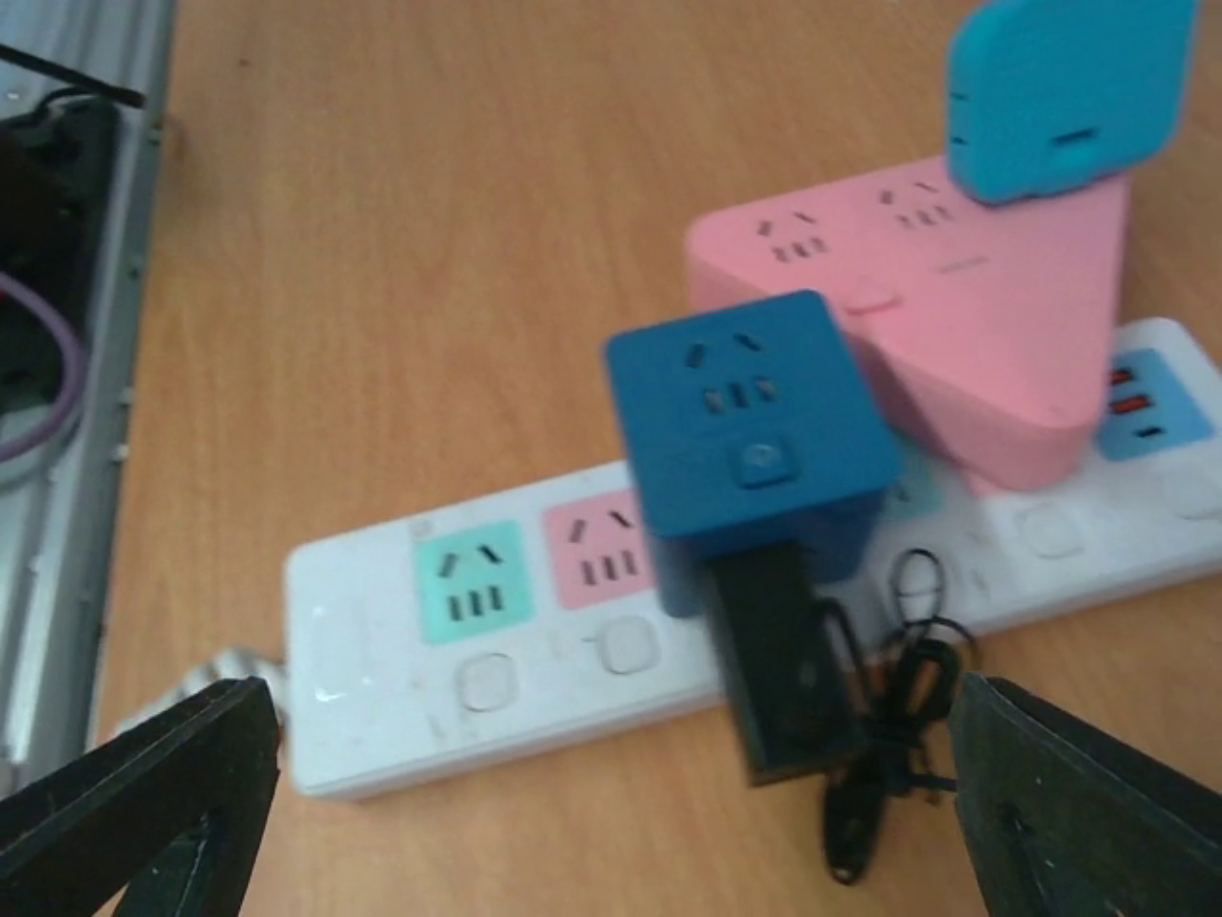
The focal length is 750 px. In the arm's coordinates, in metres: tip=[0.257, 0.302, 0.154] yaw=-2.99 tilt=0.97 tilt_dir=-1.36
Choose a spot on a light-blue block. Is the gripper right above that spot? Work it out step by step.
Light-blue block: pixel (1060, 86)
Spot straight below the gripper: (659, 811)
Gap right in the image ~ 0.125 m
Gap up in the image ~ 0.178 m
Image right, in the arm's axes = (cos(yaw), sin(yaw)) = (cos(-2.99), sin(-2.99)) = (-0.989, -0.151)
Image up, in the arm's axes = (-sin(yaw), cos(yaw)) = (0.151, -0.989)
Move = gap right * image right + gap up * image up = 0.125 * (-0.989, -0.151) + 0.178 * (0.151, -0.989) = (-0.097, -0.195) m
New position = tip + move = (0.257, 0.302) + (-0.097, -0.195) = (0.160, 0.107) m
Length of the move = sqrt((-0.097)**2 + (-0.195)**2) = 0.218 m
Lined up (within 0.02 m)? 0.218 >= 0.02, so no
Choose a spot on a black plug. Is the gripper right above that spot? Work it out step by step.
Black plug: pixel (774, 658)
Spot straight below the gripper: (659, 811)
Gap right in the image ~ 0.029 m
Gap up in the image ~ 0.025 m
Image right, in the arm's axes = (cos(yaw), sin(yaw)) = (cos(-2.99), sin(-2.99)) = (-0.989, -0.151)
Image up, in the arm's axes = (-sin(yaw), cos(yaw)) = (0.151, -0.989)
Move = gap right * image right + gap up * image up = 0.029 * (-0.989, -0.151) + 0.025 * (0.151, -0.989) = (-0.025, -0.029) m
New position = tip + move = (0.257, 0.302) + (-0.025, -0.029) = (0.232, 0.273) m
Length of the move = sqrt((-0.025)**2 + (-0.029)**2) = 0.038 m
Lined up (within 0.02 m)? 0.038 >= 0.02, so no
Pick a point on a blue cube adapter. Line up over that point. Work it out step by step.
Blue cube adapter: pixel (755, 428)
Spot straight below the gripper: (659, 811)
Gap right in the image ~ 0.028 m
Gap up in the image ~ 0.074 m
Image right, in the arm's axes = (cos(yaw), sin(yaw)) = (cos(-2.99), sin(-2.99)) = (-0.989, -0.151)
Image up, in the arm's axes = (-sin(yaw), cos(yaw)) = (0.151, -0.989)
Move = gap right * image right + gap up * image up = 0.028 * (-0.989, -0.151) + 0.074 * (0.151, -0.989) = (-0.017, -0.077) m
New position = tip + move = (0.257, 0.302) + (-0.017, -0.077) = (0.240, 0.225) m
Length of the move = sqrt((-0.017)**2 + (-0.077)**2) = 0.079 m
Already lined up (within 0.02 m)? 0.079 >= 0.02, so no
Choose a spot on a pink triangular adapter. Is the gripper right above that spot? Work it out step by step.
Pink triangular adapter: pixel (936, 316)
Spot straight below the gripper: (659, 811)
Gap right in the image ~ 0.088 m
Gap up in the image ~ 0.125 m
Image right, in the arm's axes = (cos(yaw), sin(yaw)) = (cos(-2.99), sin(-2.99)) = (-0.989, -0.151)
Image up, in the arm's axes = (-sin(yaw), cos(yaw)) = (0.151, -0.989)
Move = gap right * image right + gap up * image up = 0.088 * (-0.989, -0.151) + 0.125 * (0.151, -0.989) = (-0.068, -0.137) m
New position = tip + move = (0.257, 0.302) + (-0.068, -0.137) = (0.189, 0.165) m
Length of the move = sqrt((-0.068)**2 + (-0.137)**2) = 0.153 m
Lined up (within 0.02 m)? 0.153 >= 0.02, so no
